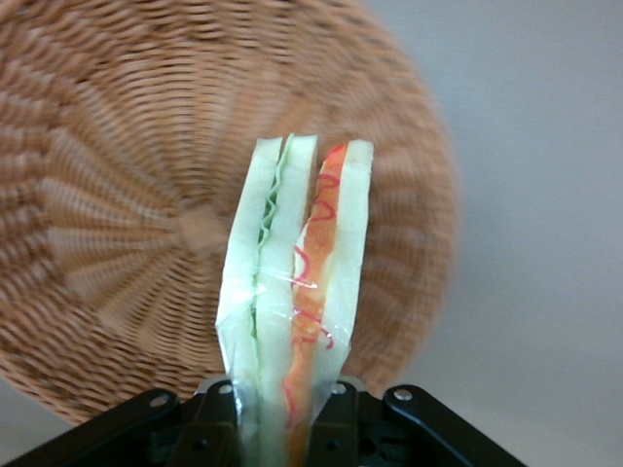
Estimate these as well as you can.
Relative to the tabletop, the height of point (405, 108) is 2 inches.
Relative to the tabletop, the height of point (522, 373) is 0 inches.
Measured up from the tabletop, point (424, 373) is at 0 inches.
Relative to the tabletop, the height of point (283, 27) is 1 inch.
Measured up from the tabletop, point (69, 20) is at 1 inch.
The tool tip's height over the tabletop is 4 inches.
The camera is 10 inches above the tabletop.
